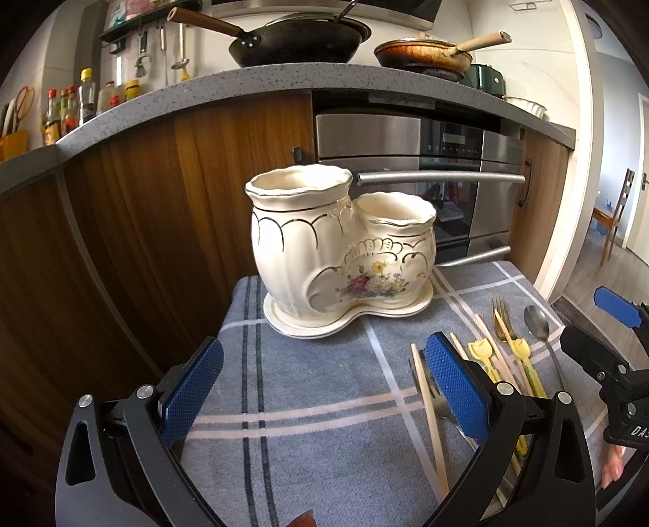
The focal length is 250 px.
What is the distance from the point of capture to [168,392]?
0.06 meters

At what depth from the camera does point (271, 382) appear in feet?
0.68

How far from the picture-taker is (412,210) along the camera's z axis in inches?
9.38

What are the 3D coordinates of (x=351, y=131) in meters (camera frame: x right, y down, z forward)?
(0.045, -0.225, 0.369)

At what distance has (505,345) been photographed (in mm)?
211

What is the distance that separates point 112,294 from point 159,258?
161mm

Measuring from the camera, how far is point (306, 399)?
7.50 inches

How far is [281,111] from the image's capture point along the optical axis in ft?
1.06

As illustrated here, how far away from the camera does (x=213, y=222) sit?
384 millimetres

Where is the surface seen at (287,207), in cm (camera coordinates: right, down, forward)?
(-2.5, -4.2, 16.7)

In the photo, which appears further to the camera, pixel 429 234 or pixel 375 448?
pixel 429 234

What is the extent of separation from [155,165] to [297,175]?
0.26 metres

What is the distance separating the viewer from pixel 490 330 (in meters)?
0.23

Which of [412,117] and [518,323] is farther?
[412,117]

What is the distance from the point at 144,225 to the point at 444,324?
1.543ft

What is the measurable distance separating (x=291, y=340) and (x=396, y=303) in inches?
4.44

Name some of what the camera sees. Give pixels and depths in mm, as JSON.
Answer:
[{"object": "blue checked cloth", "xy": [316, 405], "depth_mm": 185}, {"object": "small stand before wooden cabinets", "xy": [142, 227], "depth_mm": 343}, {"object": "cream ceramic two-pot utensil holder", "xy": [337, 251], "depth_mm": 186}]

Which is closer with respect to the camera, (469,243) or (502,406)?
(502,406)
